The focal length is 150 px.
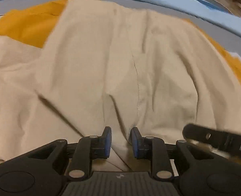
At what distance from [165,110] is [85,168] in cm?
11.9

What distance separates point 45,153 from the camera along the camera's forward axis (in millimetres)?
79

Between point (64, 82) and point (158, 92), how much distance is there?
10.5 centimetres

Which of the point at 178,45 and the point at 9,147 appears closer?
the point at 9,147

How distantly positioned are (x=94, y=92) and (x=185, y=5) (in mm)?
495

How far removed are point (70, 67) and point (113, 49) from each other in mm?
57

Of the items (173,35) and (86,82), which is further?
(173,35)

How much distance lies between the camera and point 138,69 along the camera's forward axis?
6.78 inches

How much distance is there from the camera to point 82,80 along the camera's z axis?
0.497 ft

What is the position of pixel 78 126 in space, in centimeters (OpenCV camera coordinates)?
(-4.0, 2.7, 13.3)

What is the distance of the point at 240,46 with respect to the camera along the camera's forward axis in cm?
43.0

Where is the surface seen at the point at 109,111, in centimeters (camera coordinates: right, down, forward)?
(-1.1, 1.3, 14.7)

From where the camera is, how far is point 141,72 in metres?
0.172

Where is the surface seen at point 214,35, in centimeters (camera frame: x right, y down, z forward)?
(31.6, -20.9, 39.3)

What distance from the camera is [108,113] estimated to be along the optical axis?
0.480 ft

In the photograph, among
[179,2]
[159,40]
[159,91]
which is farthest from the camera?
[179,2]

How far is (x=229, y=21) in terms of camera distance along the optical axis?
0.528 meters

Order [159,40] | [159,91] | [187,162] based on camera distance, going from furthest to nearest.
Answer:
[159,40] → [159,91] → [187,162]

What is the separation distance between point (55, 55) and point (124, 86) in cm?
8.4

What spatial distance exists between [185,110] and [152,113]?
1.66 inches

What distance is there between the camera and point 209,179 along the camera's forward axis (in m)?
0.049

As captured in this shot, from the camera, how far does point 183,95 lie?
0.554 feet

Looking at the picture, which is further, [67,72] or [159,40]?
[159,40]
